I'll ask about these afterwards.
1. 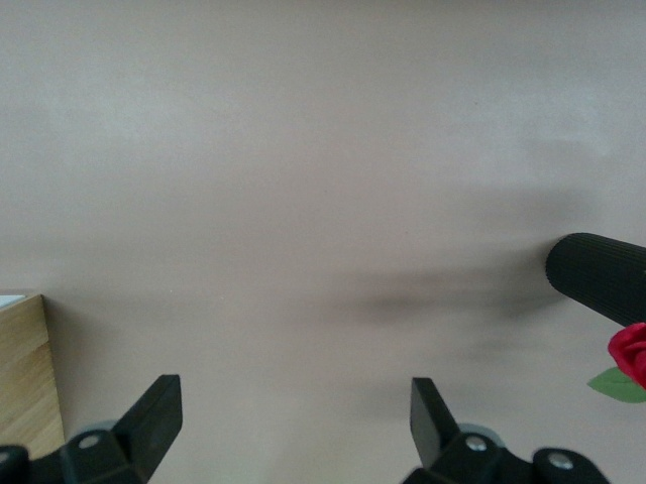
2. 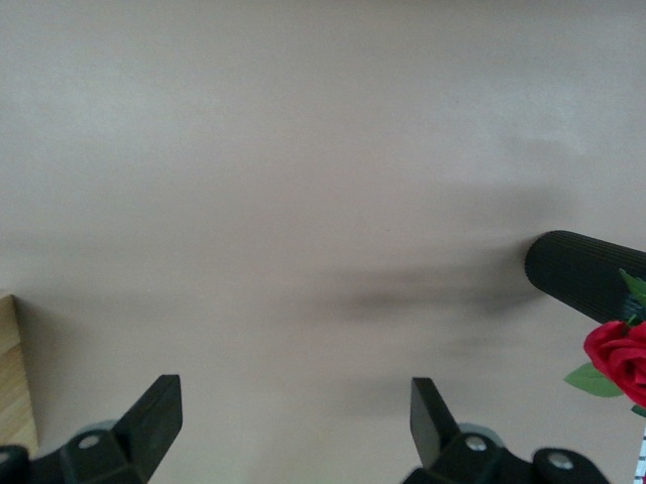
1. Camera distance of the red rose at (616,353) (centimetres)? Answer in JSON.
{"estimate_cm": 24.2}
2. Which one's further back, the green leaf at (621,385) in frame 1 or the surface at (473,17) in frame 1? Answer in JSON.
{"estimate": "surface at (473,17) in frame 1"}
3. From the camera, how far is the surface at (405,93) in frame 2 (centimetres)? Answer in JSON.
{"estimate_cm": 52.3}
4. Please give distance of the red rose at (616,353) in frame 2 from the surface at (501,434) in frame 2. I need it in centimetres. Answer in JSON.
{"estimate_cm": 48.4}
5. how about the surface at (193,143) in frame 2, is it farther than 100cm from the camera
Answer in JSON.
{"estimate": false}
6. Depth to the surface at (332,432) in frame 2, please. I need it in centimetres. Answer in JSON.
{"estimate_cm": 62.8}
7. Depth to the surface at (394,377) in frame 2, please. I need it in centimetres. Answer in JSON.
{"estimate_cm": 61.2}
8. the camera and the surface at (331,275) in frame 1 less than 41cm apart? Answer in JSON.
{"estimate": false}
